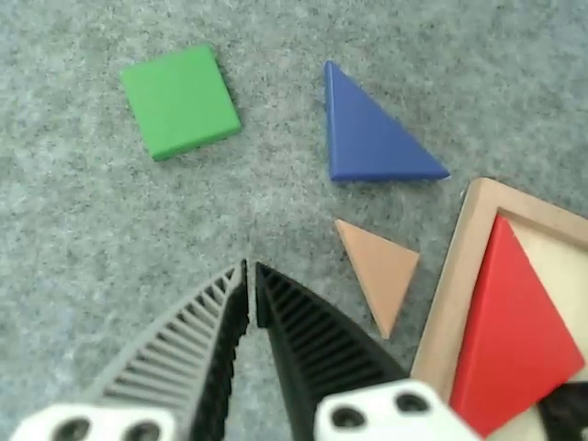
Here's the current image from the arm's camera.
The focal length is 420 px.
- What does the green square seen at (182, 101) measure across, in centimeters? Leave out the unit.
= 3.3
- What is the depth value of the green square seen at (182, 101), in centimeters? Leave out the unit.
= 14.8
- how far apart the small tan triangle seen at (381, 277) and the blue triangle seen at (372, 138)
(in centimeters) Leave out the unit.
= 5.1
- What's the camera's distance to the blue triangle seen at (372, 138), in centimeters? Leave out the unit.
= 15.4
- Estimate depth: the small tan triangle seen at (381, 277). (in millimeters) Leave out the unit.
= 148
